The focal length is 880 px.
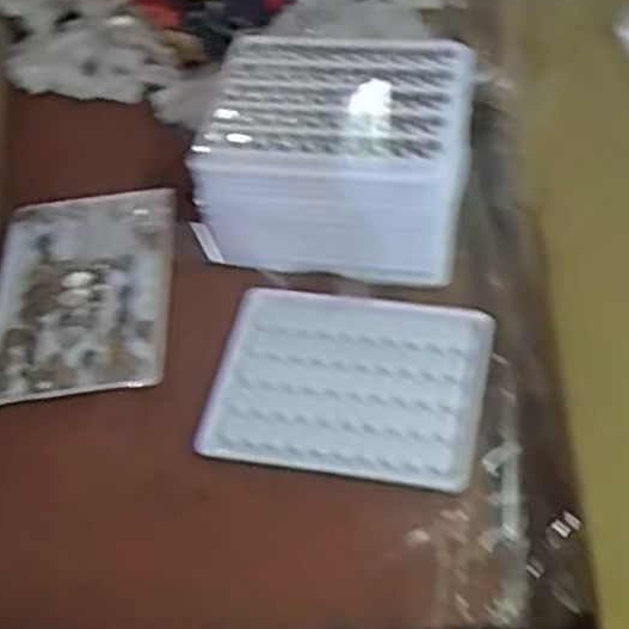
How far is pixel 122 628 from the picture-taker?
1.348 ft

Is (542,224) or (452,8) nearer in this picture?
(542,224)

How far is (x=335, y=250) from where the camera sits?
468 mm

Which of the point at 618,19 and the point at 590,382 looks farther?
the point at 618,19

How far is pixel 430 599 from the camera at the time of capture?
0.388 meters

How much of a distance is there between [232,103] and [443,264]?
0.137 m

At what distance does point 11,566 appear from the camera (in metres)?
0.433

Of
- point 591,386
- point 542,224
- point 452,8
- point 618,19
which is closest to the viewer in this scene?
point 591,386

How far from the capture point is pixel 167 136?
0.553m

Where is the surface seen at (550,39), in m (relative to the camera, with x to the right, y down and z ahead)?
(0.136, -0.159, 0.484)

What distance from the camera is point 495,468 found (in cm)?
40.9

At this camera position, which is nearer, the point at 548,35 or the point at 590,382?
the point at 590,382

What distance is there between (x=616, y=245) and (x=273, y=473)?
199 mm

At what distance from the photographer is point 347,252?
46.7 centimetres

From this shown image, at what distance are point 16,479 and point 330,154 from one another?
0.217m

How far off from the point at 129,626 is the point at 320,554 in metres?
0.087

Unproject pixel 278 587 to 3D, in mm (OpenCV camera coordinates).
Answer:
(-14, 121, 406)

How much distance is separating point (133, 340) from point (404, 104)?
7.42 inches

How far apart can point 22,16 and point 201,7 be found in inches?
6.19

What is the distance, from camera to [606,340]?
393 millimetres

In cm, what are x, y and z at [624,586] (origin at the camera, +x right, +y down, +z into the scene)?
(12.0, 10.5, 33.3)

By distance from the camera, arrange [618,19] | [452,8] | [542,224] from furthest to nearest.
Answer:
[452,8], [618,19], [542,224]

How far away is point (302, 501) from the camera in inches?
16.65
